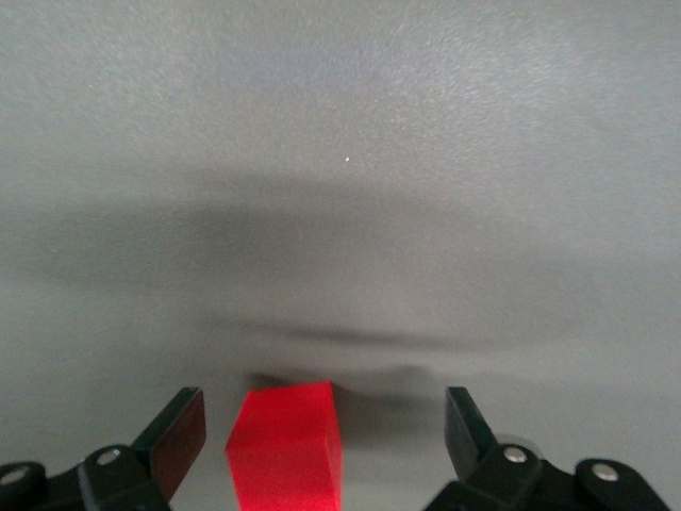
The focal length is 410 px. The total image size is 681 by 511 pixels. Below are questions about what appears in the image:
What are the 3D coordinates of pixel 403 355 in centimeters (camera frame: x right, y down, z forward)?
(2.4, 3.9, 16.3)

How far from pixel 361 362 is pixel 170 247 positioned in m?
0.085

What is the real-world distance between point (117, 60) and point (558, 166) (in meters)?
0.158

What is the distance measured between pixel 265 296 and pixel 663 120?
0.518 feet

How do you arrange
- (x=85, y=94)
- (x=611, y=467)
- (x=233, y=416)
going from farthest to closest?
(x=233, y=416), (x=85, y=94), (x=611, y=467)

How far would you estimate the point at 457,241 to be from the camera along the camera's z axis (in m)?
0.154

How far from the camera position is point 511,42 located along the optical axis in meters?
0.139

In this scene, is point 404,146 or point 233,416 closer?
point 404,146

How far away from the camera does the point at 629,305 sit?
0.161 metres

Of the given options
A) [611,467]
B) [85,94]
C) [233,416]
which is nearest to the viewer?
[611,467]

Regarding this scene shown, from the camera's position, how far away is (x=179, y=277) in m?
0.154

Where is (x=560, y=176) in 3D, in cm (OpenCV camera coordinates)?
(7.9, -3.0, 15.0)

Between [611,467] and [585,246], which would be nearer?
[611,467]

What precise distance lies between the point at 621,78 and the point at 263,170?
13.0 cm

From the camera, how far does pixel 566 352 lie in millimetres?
164

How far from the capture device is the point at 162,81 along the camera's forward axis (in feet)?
0.458

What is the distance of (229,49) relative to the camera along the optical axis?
138mm

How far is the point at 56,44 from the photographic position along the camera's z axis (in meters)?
0.136

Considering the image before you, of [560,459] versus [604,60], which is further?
[560,459]

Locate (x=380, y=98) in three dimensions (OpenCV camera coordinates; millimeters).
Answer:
(13, -55, 142)

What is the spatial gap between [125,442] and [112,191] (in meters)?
0.103

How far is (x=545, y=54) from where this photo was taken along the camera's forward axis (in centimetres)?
14.0

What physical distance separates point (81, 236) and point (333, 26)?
117 mm
